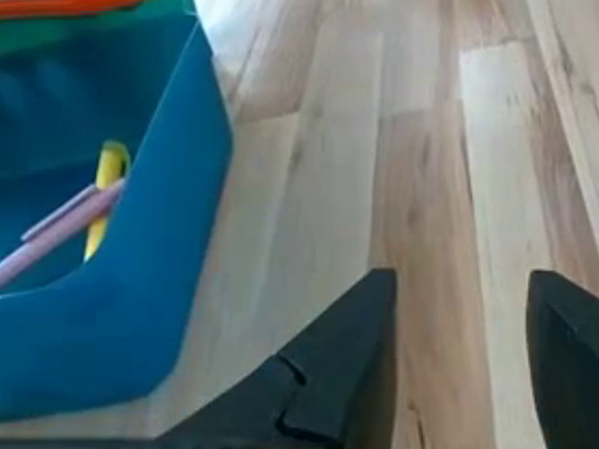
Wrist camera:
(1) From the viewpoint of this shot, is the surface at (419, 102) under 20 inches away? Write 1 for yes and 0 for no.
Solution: 1
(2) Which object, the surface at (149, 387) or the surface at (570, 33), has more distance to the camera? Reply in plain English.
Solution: I'd go with the surface at (570, 33).
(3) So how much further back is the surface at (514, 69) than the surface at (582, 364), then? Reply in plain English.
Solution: Estimated 10.7 inches.
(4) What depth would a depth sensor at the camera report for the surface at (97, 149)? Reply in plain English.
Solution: 15.9 inches from the camera.
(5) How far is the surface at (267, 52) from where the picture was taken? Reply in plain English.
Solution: Roughly 17.6 inches.
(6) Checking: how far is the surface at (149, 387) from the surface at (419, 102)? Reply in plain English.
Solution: roughly 7.4 inches
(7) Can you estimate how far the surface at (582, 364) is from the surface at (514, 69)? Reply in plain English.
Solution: Straight line: 11.7 inches.
